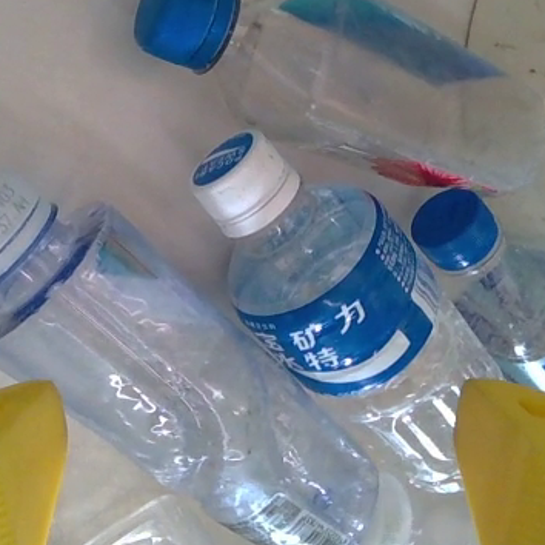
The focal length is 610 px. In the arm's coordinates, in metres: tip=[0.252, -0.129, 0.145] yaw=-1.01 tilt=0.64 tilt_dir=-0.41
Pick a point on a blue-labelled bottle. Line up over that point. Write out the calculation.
Blue-labelled bottle: pixel (325, 66)
Going straight down, the gripper lands at: (99, 290)
Offset right in the picture ≈ 0.070 m
Offset up in the picture ≈ 0.061 m
Picture right, in the arm's axes = (cos(yaw), sin(yaw)) = (cos(-1.01), sin(-1.01)) = (0.532, -0.847)
Picture up, in the arm's axes = (-sin(yaw), cos(yaw)) = (0.847, 0.532)
Move = offset right × picture right + offset up × picture up = 0.070 × (0.532, -0.847) + 0.061 × (0.847, 0.532) = (0.089, -0.027) m
New position = tip + move = (0.252, -0.129) + (0.089, -0.027) = (0.341, -0.156) m
Length of the move = √(0.089² + (-0.027)²) = 0.093 m
Lined up before the move (within 0.02 m)? 0.093 ≥ 0.02, so no
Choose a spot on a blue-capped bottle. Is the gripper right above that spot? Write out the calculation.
Blue-capped bottle: pixel (331, 285)
Going straight down, the gripper lands at: (99, 290)
Offset right in the picture ≈ 0.067 m
Offset up in the picture ≈ -0.006 m
Picture right, in the arm's axes = (cos(yaw), sin(yaw)) = (cos(-1.01), sin(-1.01)) = (0.532, -0.847)
Picture up, in the arm's axes = (-sin(yaw), cos(yaw)) = (0.847, 0.532)
Move = offset right × picture right + offset up × picture up = 0.067 × (0.532, -0.847) + (-0.006) × (0.847, 0.532) = (0.031, -0.060) m
New position = tip + move = (0.252, -0.129) + (0.031, -0.060) = (0.283, -0.189) m
Length of the move = √(0.031² + (-0.060)²) = 0.068 m
Lined up (within 0.02 m)? 0.068 ≥ 0.02, so no
